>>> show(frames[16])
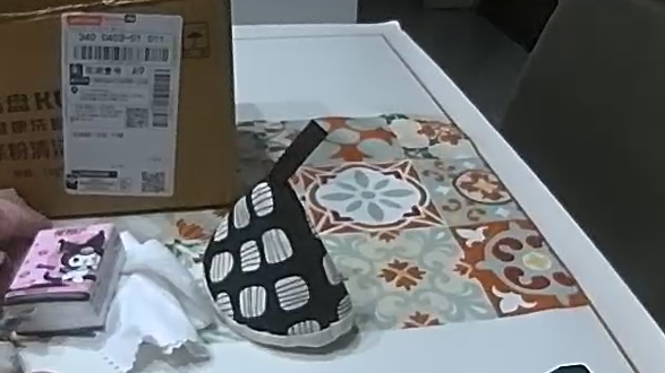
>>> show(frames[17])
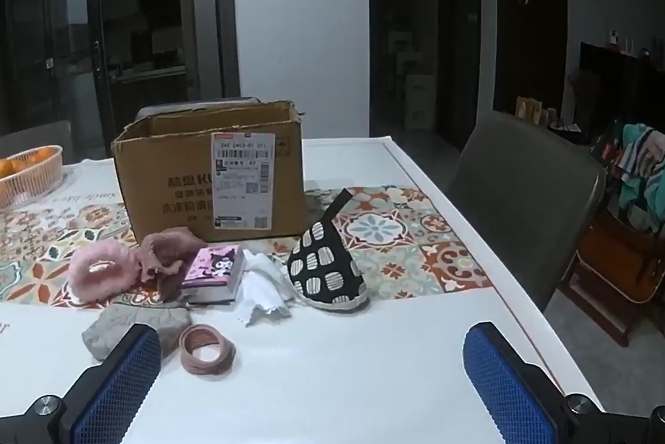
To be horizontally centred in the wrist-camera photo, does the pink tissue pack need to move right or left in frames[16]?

Right

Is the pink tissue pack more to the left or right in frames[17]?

Left

